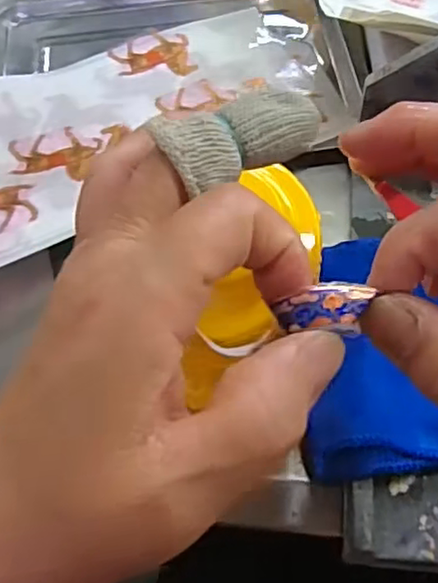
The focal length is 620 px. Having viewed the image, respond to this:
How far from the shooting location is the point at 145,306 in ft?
0.507

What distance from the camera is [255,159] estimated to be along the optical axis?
18.9 cm

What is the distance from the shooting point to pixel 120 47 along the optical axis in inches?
19.67

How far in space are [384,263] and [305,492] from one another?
22.0cm

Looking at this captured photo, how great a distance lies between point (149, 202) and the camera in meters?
0.177

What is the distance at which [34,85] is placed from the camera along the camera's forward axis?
0.485 meters

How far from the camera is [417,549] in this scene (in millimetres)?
335

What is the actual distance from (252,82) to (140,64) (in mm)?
93

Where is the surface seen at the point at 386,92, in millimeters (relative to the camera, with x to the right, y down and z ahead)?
(103, -121, 358)

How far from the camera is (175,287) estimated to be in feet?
0.515

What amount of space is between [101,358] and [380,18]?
0.916 feet

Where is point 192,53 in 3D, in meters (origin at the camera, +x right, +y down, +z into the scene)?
(-0.023, -0.195, 0.488)

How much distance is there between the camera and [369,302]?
0.178 m

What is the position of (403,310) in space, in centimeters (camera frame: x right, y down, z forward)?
(5.2, 0.5, 17.6)

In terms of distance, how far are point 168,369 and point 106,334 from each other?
0.70 inches

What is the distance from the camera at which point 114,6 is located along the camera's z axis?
1.673 ft
